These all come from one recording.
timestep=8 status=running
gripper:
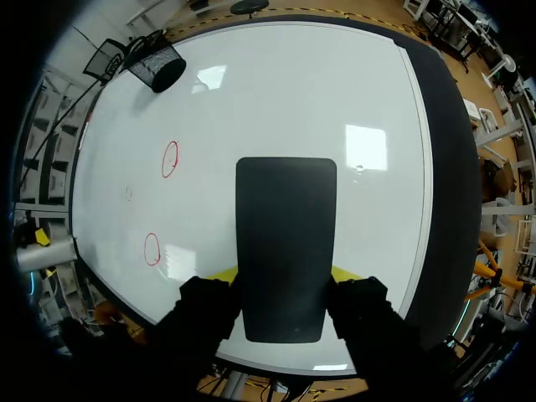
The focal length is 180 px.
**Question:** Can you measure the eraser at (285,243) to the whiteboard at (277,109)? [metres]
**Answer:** 0.166 metres.

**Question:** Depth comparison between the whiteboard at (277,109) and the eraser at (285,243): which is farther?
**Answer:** The whiteboard.

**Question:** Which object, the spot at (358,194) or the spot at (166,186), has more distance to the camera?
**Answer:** The spot at (166,186).

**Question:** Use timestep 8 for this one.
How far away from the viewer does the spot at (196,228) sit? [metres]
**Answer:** 0.195 metres.

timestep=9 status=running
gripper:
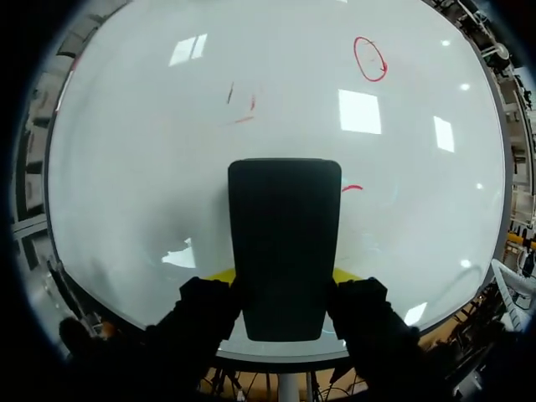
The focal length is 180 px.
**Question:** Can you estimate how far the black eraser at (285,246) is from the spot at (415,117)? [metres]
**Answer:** 0.143 metres.

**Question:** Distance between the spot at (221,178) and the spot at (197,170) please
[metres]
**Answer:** 0.018 metres.

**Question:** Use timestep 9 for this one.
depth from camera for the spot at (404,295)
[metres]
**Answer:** 0.122 metres.

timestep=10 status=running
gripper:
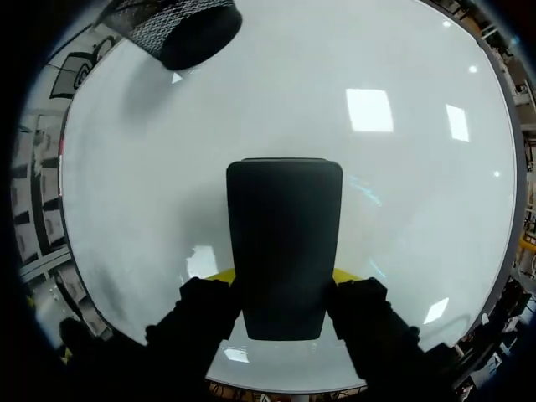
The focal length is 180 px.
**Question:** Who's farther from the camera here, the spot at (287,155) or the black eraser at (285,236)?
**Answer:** The spot at (287,155).

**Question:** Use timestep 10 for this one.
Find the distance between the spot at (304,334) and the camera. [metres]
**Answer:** 0.089 metres.

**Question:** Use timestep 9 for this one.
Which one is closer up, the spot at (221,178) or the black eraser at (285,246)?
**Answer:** The black eraser at (285,246).

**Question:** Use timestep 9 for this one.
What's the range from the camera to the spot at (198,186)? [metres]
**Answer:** 0.105 metres.

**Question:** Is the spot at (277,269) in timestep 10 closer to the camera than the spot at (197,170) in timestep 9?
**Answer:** Yes.

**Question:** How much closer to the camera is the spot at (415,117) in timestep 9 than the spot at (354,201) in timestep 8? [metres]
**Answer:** 0.074 metres.

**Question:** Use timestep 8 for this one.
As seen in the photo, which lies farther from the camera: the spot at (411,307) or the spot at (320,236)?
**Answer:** The spot at (411,307).

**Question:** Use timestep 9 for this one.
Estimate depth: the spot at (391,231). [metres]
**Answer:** 0.112 metres.

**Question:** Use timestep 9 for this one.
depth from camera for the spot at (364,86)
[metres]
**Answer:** 0.098 metres.

